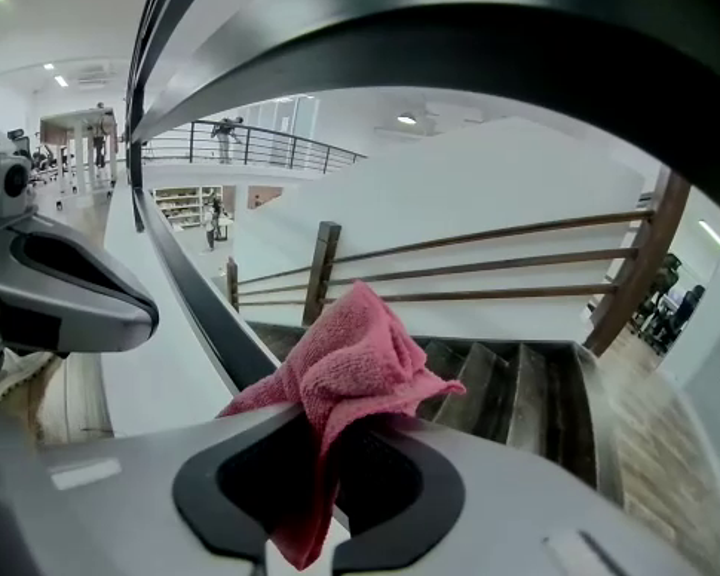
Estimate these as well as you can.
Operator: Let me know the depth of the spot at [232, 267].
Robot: 3050 mm.
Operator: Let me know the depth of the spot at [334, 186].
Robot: 1689 mm.
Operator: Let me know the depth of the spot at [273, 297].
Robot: 2503 mm.
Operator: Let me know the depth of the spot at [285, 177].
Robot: 4551 mm.
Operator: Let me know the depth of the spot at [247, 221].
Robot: 2626 mm.
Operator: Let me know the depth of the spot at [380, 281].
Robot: 1596 mm.
